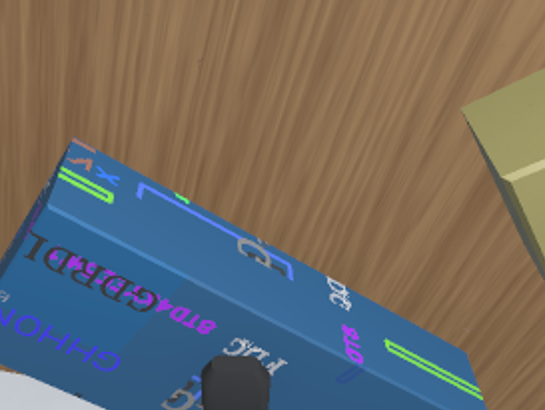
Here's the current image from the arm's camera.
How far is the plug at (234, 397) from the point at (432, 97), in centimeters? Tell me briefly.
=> Somewhere around 9.9 centimeters.
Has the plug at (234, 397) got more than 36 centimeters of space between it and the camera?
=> No.
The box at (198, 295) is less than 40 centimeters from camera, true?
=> Yes.
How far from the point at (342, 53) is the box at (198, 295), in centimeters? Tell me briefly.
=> 7.3 centimeters
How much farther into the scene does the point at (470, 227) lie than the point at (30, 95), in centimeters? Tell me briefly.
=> Roughly 3.7 centimeters.
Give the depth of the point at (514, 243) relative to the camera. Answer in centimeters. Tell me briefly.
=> Maybe 20.2 centimeters.
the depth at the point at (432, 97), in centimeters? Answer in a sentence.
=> The point at (432, 97) sits about 17.0 centimeters away.
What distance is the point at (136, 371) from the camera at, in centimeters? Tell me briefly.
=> Close to 18.3 centimeters.
